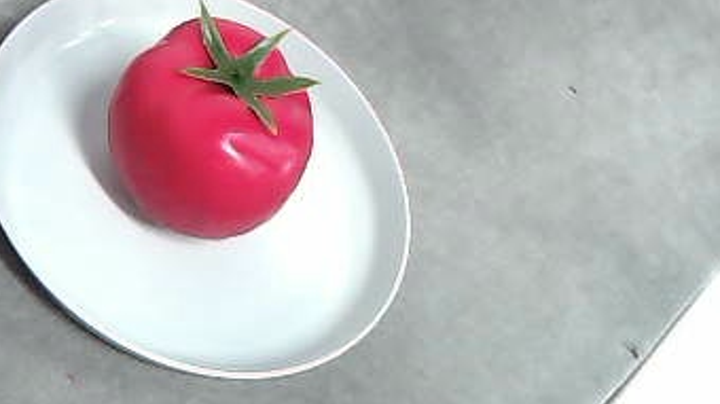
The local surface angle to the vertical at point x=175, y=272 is 90 degrees.
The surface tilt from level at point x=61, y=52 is 22 degrees.
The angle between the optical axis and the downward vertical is 44 degrees.
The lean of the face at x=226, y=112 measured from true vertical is 76 degrees.
